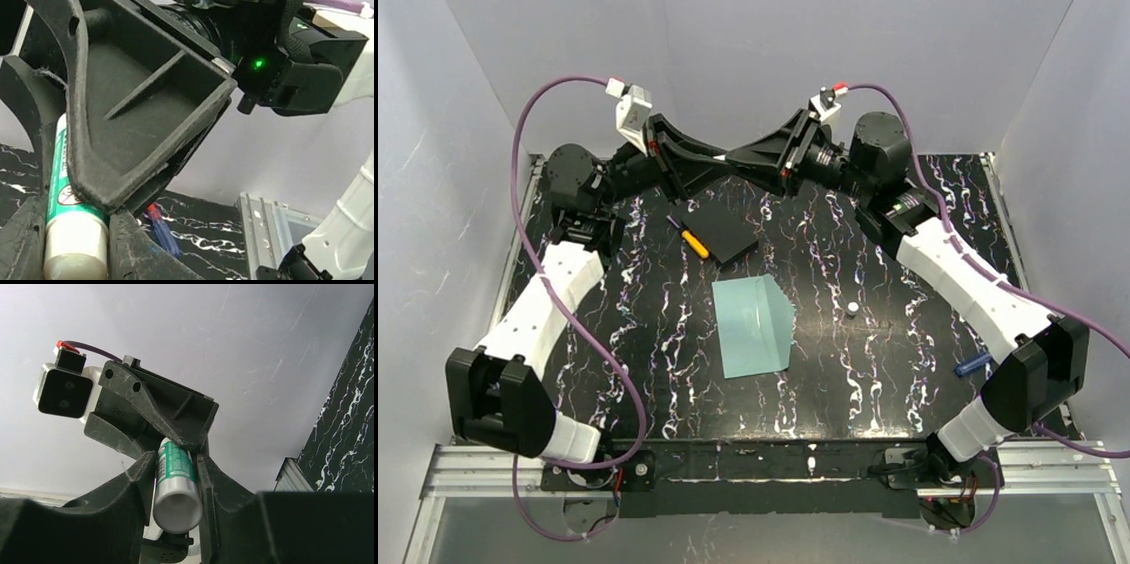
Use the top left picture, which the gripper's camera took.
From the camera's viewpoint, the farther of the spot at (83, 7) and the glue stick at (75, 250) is the spot at (83, 7).
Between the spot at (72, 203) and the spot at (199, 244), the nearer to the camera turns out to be the spot at (72, 203).
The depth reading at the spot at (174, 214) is 0.82 m.
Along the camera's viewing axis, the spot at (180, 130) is 0.16 m out.
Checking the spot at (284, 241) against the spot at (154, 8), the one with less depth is the spot at (154, 8).
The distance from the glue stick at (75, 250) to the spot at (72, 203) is 0.02 m.
